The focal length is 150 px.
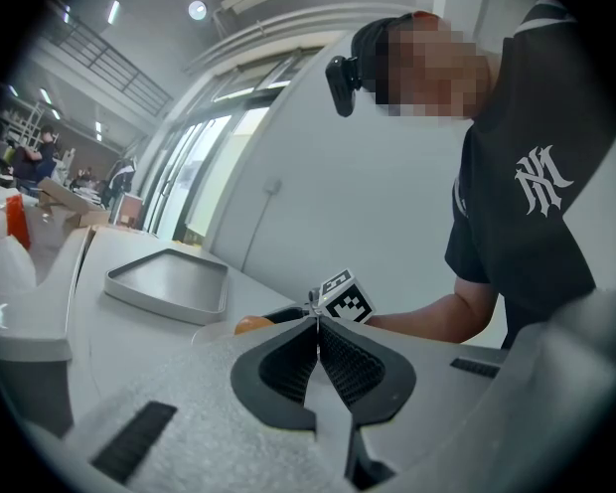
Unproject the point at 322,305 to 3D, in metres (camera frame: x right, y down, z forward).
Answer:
(0.019, 0.077, 0.187)

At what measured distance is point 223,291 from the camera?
376 millimetres

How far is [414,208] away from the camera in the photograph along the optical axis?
2.065 feet

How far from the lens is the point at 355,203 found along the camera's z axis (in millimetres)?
712

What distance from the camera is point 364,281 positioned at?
656 mm

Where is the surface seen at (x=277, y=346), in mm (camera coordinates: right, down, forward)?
(-14, 47, 63)

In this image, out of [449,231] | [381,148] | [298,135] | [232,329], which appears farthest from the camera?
[298,135]

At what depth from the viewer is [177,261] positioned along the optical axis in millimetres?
440

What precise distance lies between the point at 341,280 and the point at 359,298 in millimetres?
37

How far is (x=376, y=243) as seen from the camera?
2.177 ft

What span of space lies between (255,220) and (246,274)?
1.063 feet

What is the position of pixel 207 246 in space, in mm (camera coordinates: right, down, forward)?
(-682, -1, 906)

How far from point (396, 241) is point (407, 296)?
0.864 ft

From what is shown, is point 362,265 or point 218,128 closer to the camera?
point 362,265

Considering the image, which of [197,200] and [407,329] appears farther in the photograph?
[197,200]

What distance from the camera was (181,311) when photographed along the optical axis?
0.21 m

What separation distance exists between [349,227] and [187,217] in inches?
73.09

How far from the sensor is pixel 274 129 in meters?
0.92

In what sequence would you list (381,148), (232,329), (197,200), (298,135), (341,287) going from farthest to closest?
(197,200), (298,135), (381,148), (232,329), (341,287)

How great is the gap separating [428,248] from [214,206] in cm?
184.8

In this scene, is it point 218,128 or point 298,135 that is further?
point 218,128

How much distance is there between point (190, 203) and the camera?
1502 mm

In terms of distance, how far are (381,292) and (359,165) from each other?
663 mm
